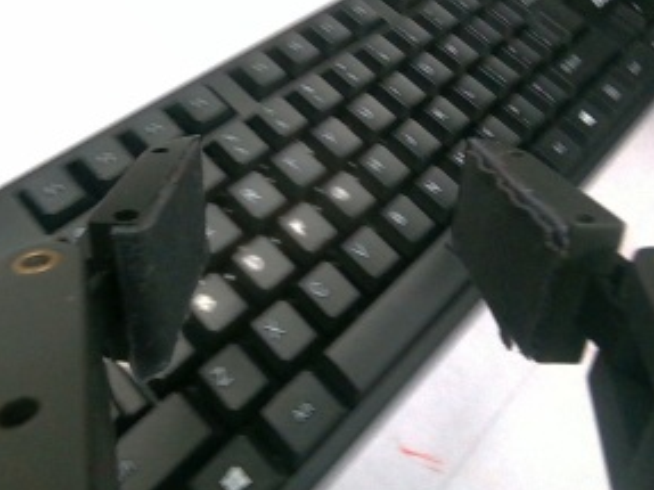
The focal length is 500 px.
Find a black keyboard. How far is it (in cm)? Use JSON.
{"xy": [518, 44], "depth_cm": 21.6}
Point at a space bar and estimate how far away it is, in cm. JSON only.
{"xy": [363, 352], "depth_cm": 14.2}
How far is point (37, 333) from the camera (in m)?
0.06
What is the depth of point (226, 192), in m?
0.16
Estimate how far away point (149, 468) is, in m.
0.12
